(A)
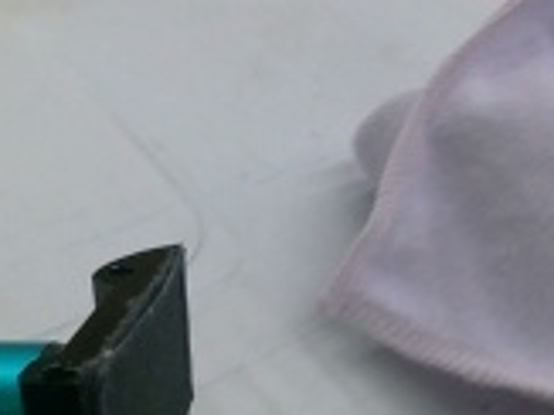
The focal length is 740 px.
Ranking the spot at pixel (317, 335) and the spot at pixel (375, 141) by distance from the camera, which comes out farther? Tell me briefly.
The spot at pixel (375, 141).
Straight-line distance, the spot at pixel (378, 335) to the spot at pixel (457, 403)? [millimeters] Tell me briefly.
Estimated: 28 mm.
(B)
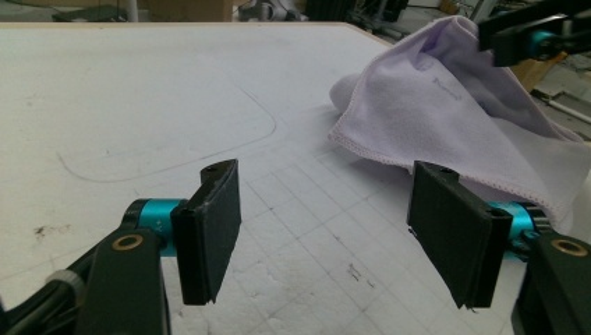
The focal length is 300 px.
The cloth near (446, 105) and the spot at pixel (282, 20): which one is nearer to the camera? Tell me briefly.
Closer: the cloth near (446, 105)
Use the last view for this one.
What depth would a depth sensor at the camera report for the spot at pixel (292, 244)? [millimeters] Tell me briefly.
Estimated at 158 mm.
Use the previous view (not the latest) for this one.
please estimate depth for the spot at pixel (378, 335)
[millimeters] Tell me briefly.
Estimated at 182 mm.
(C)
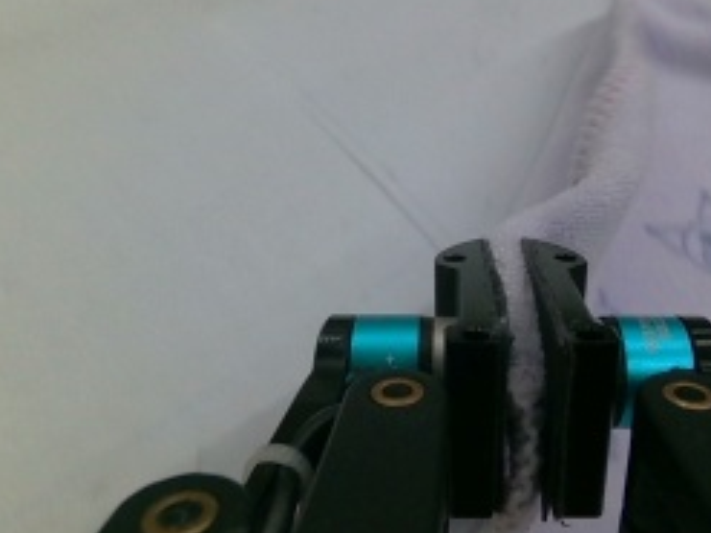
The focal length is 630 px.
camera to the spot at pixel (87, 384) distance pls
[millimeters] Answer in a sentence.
I'd say 148 mm.
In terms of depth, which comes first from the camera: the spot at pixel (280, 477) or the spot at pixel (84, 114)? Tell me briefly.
the spot at pixel (280, 477)
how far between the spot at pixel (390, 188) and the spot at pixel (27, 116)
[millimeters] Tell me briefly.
Approximately 109 mm.
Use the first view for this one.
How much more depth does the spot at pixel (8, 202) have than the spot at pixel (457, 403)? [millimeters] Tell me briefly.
Around 32 mm, I think.
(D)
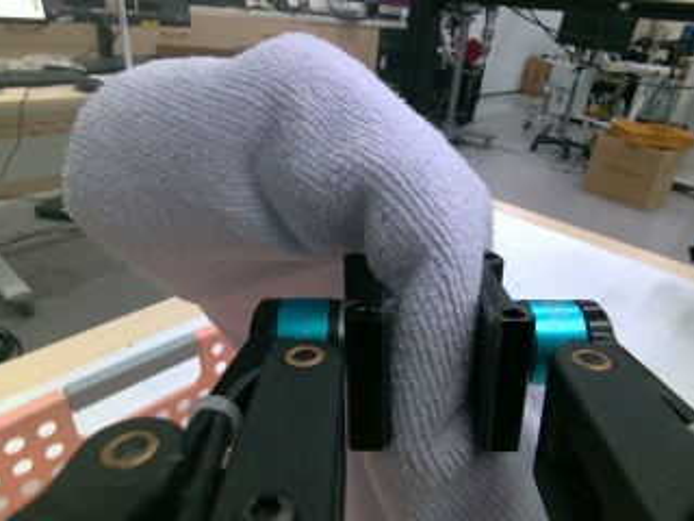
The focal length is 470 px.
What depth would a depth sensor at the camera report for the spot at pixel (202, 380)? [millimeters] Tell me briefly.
Roughly 331 mm from the viewpoint.
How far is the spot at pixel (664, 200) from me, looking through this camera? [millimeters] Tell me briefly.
2800 mm or so.
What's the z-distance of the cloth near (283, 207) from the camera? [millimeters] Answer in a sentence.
I'd estimate 92 mm.
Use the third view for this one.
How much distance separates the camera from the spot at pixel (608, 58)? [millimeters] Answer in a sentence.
I'd say 215 mm.
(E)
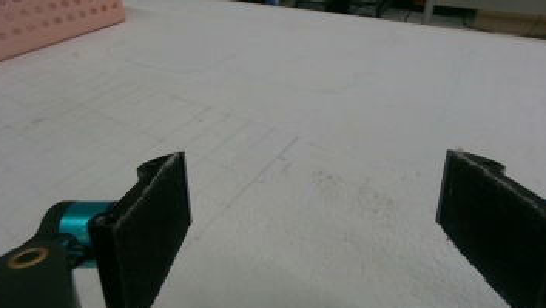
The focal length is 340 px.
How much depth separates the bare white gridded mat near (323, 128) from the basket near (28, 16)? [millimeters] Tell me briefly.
Approximately 140 mm.
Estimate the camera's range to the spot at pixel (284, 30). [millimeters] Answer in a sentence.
The camera is 395 mm from the spot at pixel (284, 30).
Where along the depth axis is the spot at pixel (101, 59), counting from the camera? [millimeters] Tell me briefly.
Approximately 351 mm.
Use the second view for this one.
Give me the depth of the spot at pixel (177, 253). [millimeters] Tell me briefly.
64 mm from the camera.
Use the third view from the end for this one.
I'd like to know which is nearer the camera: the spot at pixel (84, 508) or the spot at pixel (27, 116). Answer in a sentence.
Pretty sure it's the spot at pixel (84, 508).
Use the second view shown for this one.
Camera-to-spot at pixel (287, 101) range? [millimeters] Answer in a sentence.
Its depth is about 277 mm.
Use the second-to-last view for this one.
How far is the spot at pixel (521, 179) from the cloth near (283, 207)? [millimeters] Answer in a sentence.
I get 3181 mm.
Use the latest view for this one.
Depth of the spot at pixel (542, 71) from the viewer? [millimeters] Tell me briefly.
Roughly 278 mm from the viewpoint.
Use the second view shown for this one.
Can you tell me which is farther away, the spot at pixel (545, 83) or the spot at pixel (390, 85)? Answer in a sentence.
That's the spot at pixel (545, 83).
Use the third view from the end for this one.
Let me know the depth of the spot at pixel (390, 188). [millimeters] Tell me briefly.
183 mm.
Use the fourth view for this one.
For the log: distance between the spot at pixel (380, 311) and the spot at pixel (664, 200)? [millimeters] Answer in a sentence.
It comes to 3380 mm.
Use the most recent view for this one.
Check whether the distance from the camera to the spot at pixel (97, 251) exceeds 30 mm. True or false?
true
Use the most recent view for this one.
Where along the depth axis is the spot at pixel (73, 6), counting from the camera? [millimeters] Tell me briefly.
401 mm.
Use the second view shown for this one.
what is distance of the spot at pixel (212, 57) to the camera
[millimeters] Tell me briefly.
Roughly 314 mm.
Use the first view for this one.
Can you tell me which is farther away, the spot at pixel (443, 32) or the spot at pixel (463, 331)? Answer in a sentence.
The spot at pixel (443, 32) is farther.
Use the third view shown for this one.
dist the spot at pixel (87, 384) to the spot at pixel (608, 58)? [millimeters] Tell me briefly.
About 193 mm, straight-line.
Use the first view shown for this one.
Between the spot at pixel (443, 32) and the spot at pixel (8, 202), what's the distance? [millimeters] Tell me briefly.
Somewhere around 227 mm.
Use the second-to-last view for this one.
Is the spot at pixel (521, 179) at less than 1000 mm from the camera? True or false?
false
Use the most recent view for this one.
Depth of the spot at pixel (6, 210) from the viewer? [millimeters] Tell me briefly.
Looks like 182 mm.
